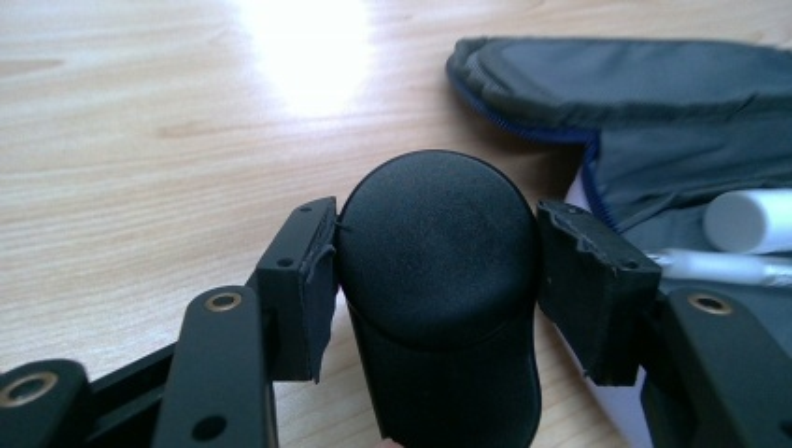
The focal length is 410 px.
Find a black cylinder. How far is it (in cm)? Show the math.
Position in the image: (434, 280)
Edges: (347, 301), (534, 297)
Apparent size = sqrt((534 - 347)^2 + (301 - 297)^2) = 187 px
True size ≈ 3.9 cm
Depth = focal length * true size / apparent size = 410 * 3.9 / 187 = 8.6 cm
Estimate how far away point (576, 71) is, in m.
0.19
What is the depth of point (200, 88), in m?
0.18
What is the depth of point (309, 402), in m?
0.12
